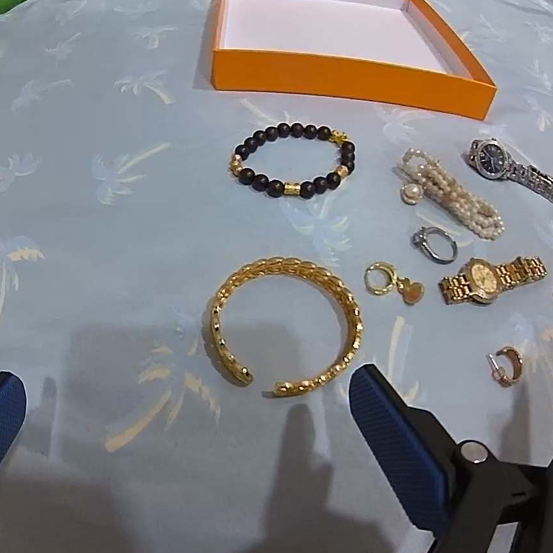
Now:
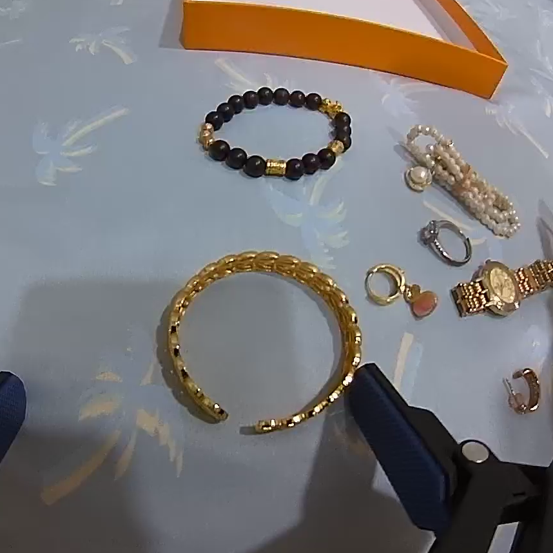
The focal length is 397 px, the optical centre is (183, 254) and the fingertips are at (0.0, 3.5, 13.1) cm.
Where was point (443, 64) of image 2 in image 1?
[438, 92]
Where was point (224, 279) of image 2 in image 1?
[257, 278]
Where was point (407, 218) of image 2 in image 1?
[401, 226]
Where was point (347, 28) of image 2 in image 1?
[353, 67]
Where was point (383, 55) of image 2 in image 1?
[384, 89]
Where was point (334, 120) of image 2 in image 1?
[341, 148]
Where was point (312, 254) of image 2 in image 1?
[321, 256]
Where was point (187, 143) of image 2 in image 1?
[220, 171]
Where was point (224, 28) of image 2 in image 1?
[248, 72]
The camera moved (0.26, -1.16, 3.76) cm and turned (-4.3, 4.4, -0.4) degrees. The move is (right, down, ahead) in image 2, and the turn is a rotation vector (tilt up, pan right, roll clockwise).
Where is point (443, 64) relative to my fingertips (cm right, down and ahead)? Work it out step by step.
Match in image 1: (438, 92)
Lens distortion: too large to triangulate
Estimated depth ≈ 18.2 cm
Right of the camera ≈ 15.7 cm
Down from the camera ≈ -11.5 cm
From the fingertips = (right, down, depth) - fingertips = (15.7, -11.5, 18.2) - (0.0, 3.5, 13.1) = (15.7, -15.0, 5.1) cm
Between the fingers? no
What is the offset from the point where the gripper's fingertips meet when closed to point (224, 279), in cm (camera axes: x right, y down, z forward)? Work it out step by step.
Match in image 1: (257, 278)
Lens distortion: small
With the camera's turn undone = (257, 278) rotated by (4.3, -4.4, 0.4) degrees = (226, 248)
Parallax in y = 248 - 279 = -31 px
Pixels from centre = 248 - 254 = -6 px
Depth = (focal length × move down - pixels from centre × move ahead) / parallax = (397 × (-1.16) - (-6) × 3.76) / (-31) = (-460.52 - (-22.56)) / (-31) = -437.96 / (-31) = 14.1 cm
Right of the camera = (x - centre x) × depth / focal length = (224 - 183) × 14.1 / 397 = 1.5 cm
Down from the camera = (y - centre y) × depth / focal length = (279 - 254) × 14.1 / 397 = 0.9 cm
From the fingertips = (right, down, depth) - fingertips = (1.5, 0.9, 14.1) - (0.0, 3.5, 13.1) = (1.5, -2.6, 1.0) cm
Between the fingers? no
